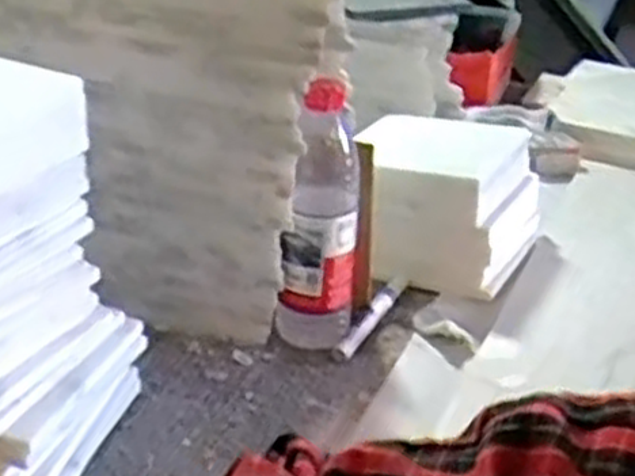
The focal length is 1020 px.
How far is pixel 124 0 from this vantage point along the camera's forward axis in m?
0.771

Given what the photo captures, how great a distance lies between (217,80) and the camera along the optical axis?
0.776m

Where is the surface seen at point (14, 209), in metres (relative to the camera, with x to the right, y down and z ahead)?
(-0.186, -0.017, 0.624)

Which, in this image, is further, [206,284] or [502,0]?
[502,0]

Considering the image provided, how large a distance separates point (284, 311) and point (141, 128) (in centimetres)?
19.5

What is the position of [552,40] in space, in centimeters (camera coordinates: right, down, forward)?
(49.7, -41.9, 214.1)

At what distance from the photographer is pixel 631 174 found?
1192mm

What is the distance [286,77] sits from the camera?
75.1cm

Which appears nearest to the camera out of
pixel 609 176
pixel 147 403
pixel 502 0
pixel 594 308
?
pixel 147 403

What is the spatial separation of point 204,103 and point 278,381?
22.8 centimetres

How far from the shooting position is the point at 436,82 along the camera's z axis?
3.882ft

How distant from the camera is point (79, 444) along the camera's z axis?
26.98 inches

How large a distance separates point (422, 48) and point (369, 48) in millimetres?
60

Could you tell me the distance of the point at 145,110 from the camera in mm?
811

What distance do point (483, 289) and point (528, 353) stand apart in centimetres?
12.6

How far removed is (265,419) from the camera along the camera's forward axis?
2.535 feet

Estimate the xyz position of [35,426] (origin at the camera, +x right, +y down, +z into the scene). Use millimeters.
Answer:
(-178, 119, 646)

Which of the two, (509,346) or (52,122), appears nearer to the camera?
(52,122)

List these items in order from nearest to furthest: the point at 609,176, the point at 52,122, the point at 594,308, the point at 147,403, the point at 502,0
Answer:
the point at 52,122
the point at 147,403
the point at 594,308
the point at 609,176
the point at 502,0

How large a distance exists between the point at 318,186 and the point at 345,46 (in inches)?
4.71

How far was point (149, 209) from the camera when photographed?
851 mm

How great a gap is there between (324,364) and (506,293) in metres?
0.195
